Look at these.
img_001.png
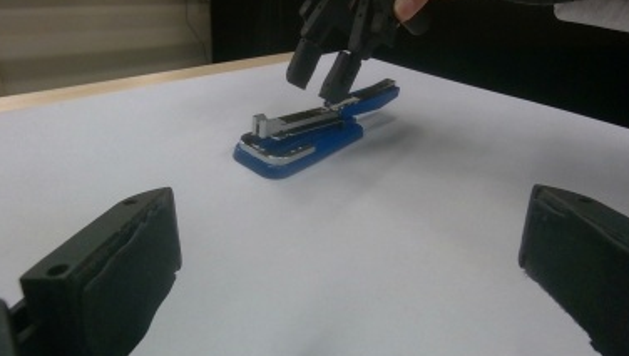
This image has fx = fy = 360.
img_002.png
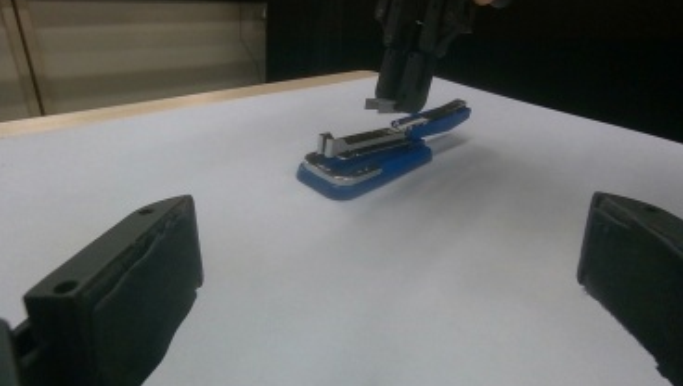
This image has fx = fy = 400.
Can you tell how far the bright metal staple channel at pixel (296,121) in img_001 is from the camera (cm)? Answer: 31.3
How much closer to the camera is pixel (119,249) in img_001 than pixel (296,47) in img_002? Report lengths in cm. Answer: 143.0
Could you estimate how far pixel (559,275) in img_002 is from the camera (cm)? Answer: 25.3
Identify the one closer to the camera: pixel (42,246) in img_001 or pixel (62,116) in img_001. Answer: pixel (42,246) in img_001
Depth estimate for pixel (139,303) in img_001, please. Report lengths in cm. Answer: 7.3
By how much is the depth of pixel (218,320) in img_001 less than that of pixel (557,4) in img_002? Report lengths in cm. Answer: 58.7
